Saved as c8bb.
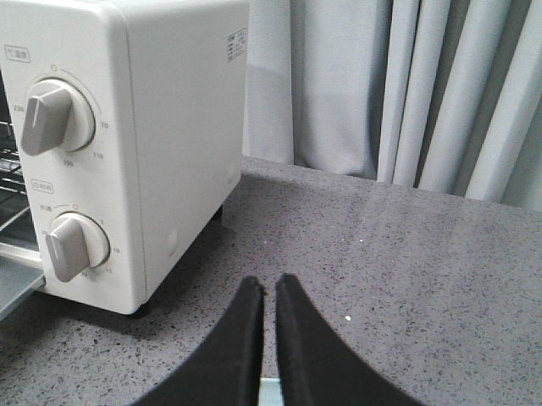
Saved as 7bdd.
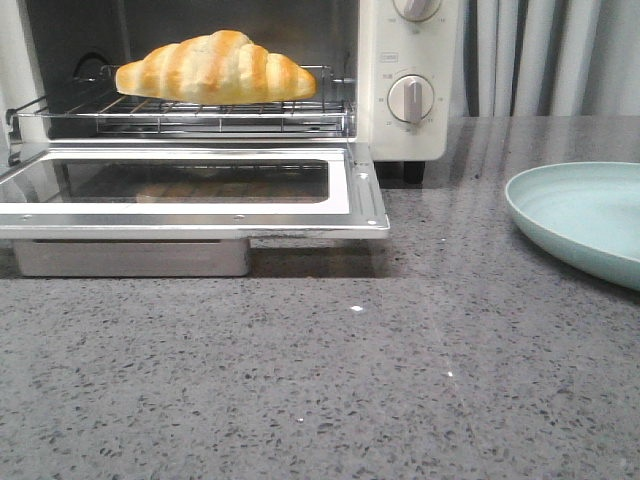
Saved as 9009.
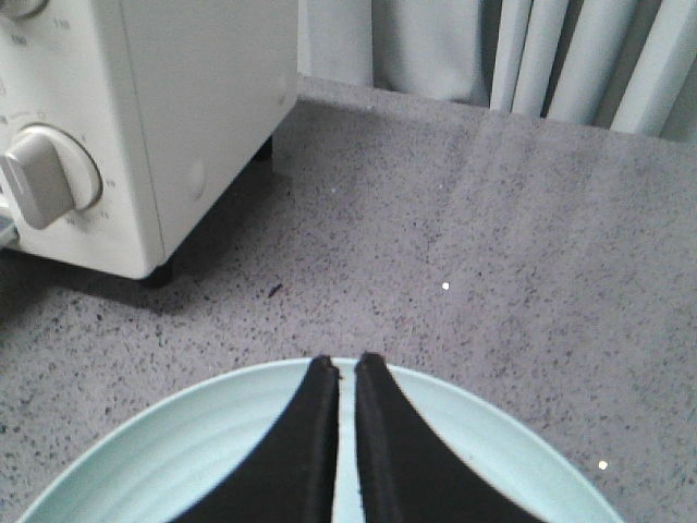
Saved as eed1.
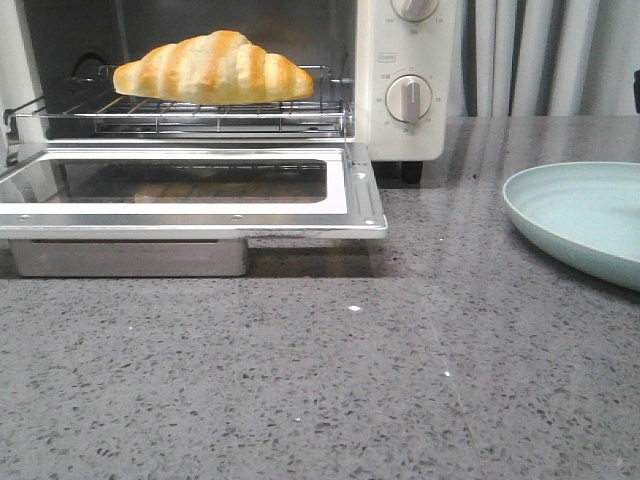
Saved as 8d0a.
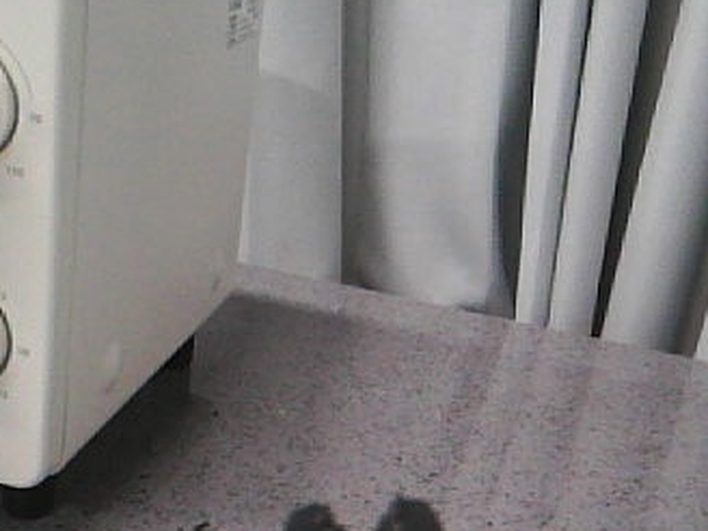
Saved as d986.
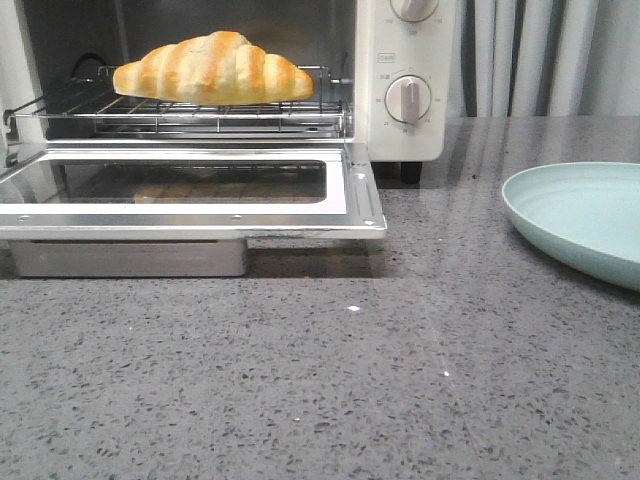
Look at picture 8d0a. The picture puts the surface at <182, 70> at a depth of 0.394 m.
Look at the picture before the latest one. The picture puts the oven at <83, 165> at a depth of 0.325 m.
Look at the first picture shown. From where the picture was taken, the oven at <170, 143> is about 0.255 m away.
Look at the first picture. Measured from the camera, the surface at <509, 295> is 0.354 m away.
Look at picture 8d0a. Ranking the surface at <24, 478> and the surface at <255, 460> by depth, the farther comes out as the surface at <255, 460>.
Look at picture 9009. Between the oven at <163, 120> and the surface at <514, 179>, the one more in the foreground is the oven at <163, 120>.
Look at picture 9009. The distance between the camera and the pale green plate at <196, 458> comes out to 0.197 m.
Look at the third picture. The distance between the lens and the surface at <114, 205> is 0.213 m.
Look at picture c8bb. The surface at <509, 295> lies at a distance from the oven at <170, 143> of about 0.304 m.
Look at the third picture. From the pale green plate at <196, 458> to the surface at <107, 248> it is 0.096 m.
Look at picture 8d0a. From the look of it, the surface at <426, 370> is 0.558 m from the camera.
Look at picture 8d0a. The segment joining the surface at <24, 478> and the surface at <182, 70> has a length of 0.156 m.
